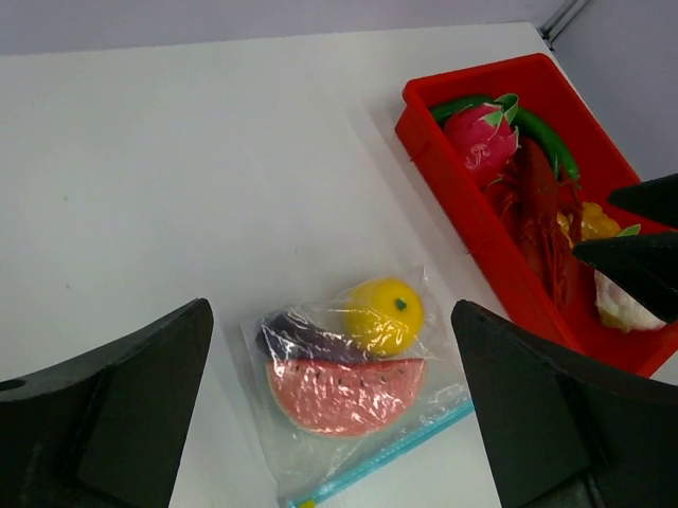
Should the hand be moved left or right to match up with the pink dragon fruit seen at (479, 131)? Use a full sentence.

With the gripper as reference, the pink dragon fruit seen at (479, 131) sits to the right.

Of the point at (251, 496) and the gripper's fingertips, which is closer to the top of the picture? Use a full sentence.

The gripper's fingertips are closer to the top edge than the point at (251, 496).

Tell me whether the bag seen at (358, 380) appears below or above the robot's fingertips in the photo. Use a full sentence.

In the photo, the bag seen at (358, 380) is below the robot's fingertips.

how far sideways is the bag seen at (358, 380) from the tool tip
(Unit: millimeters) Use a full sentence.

Measured sideways from the fingers, the position of the bag seen at (358, 380) is 18 mm right.

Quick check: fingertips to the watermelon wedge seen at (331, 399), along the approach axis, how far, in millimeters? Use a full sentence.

The watermelon wedge seen at (331, 399) lies ahead of the gripper tips, along the gripper axis, by 57 mm.

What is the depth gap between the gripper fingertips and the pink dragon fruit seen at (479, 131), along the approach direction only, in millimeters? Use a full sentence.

Along the gripper's pointing direction, the pink dragon fruit seen at (479, 131) lies ahead of the fingertips by 352 mm.

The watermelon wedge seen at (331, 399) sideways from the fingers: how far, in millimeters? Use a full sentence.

For the fingers to line up with the watermelon wedge seen at (331, 399), the hand should shift 7 mm left.

